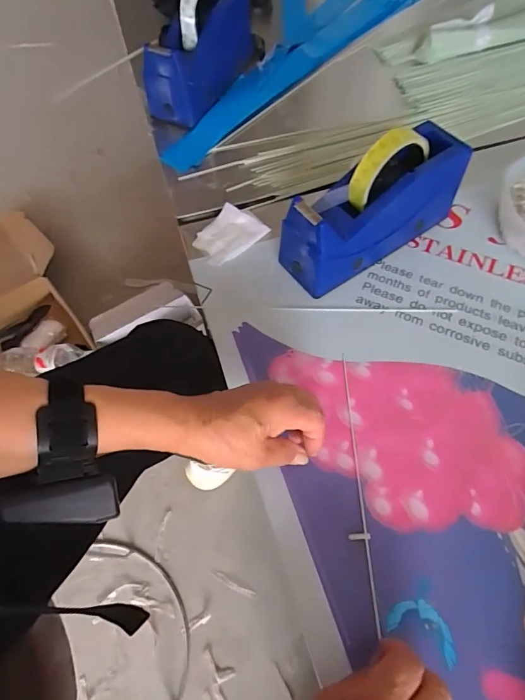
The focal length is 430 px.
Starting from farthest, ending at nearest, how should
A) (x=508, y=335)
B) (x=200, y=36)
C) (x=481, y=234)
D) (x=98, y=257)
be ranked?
(x=98, y=257)
(x=200, y=36)
(x=481, y=234)
(x=508, y=335)

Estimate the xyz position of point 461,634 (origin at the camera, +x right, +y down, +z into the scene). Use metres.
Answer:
(0.151, 0.215, 0.322)

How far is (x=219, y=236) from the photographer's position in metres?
0.502

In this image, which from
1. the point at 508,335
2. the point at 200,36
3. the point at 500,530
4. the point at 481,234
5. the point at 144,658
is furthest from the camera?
the point at 144,658

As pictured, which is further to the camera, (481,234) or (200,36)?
(200,36)

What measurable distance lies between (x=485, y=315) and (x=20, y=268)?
99.3 cm

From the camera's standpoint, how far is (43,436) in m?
0.267

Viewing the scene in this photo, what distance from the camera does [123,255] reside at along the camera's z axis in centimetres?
106.5

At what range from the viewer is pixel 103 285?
1072 mm

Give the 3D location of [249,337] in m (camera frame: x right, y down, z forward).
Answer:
(-0.014, -0.014, 0.448)

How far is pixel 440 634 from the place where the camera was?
0.320m

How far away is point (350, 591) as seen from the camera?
0.334m

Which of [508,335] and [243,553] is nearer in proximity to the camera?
[508,335]

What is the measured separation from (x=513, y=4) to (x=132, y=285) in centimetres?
88.6

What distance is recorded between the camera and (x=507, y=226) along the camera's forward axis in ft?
1.616

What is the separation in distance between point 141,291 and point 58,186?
1.798 ft

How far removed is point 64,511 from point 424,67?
736 mm

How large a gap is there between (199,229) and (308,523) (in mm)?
351

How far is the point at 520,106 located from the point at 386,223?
354mm

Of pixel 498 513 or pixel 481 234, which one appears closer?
pixel 498 513

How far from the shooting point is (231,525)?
77.8cm

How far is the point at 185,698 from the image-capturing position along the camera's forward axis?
661 millimetres

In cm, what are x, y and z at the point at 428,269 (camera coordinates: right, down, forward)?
(18.6, -9.0, 47.7)
